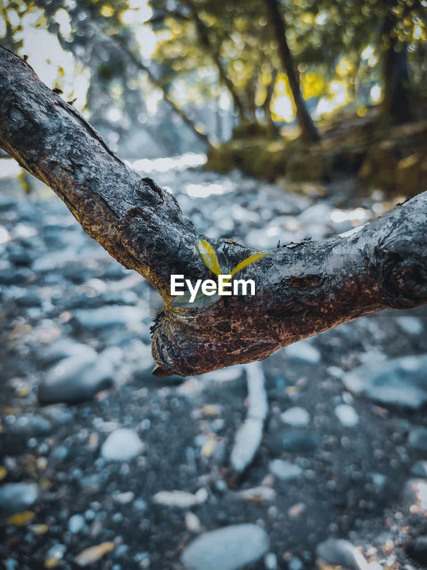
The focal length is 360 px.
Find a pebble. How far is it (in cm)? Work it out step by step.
Position in the image: (76, 378)
Edges: (38, 394), (113, 364)
Size in the image = √((113 − 38)² + (394 − 364)²) = 81 px
Actual size ≈ 19.6 cm
Distance from the camera = focal length × actual size ÷ size in the image = 360 × 19.6 ÷ 81 = 87.1 cm
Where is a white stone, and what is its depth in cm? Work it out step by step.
Position in the image: (181, 498)
Edges: (153, 498), (207, 497)
Size in the image = √((207 − 153)² + (498 − 497)²) = 54 px
Actual size ≈ 10.2 cm
Distance from the camera = focal length × actual size ÷ size in the image = 360 × 10.2 ÷ 54 = 68.0 cm
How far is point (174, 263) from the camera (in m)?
0.428
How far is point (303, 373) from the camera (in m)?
0.928
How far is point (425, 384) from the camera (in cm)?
82.9
